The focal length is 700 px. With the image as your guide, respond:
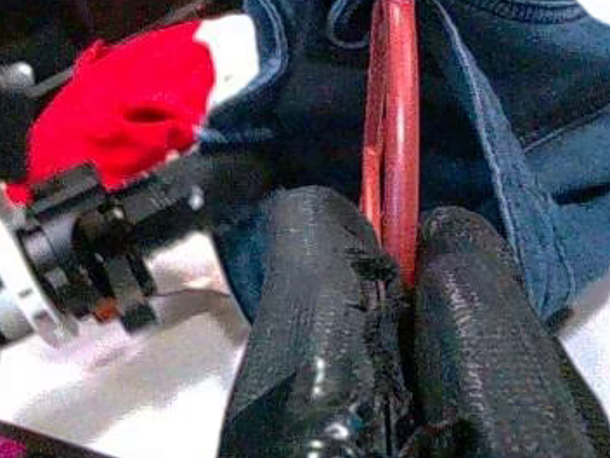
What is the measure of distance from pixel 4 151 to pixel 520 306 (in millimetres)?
261

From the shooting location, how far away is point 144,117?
1.590 ft

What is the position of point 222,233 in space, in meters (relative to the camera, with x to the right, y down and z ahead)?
(-0.035, 0.002, 0.308)

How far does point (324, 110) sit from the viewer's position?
9.97 inches

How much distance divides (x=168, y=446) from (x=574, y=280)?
0.617 ft

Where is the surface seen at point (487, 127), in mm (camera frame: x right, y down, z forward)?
(56, -31, 212)

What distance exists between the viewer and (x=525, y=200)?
9.45 inches

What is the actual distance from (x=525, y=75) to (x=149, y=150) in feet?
0.856

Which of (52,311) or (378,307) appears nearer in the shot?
(378,307)

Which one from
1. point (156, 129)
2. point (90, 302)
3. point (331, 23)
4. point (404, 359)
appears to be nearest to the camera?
point (404, 359)

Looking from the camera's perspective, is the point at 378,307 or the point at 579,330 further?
the point at 579,330

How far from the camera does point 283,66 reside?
9.17 inches

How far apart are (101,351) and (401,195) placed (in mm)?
360

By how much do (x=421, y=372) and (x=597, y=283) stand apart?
278 millimetres

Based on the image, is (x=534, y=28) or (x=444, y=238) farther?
(x=534, y=28)

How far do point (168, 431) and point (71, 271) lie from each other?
0.088 meters

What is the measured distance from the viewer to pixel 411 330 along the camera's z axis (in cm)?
7.4

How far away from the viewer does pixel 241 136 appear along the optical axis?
11.16 inches

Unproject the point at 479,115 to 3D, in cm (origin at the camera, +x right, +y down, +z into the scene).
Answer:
(5.4, -3.5, 21.3)

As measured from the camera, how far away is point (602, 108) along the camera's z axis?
0.343 meters

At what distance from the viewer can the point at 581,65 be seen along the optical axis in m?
0.310

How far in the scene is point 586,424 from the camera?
61 mm

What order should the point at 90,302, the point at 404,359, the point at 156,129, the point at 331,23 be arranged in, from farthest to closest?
1. the point at 156,129
2. the point at 90,302
3. the point at 331,23
4. the point at 404,359
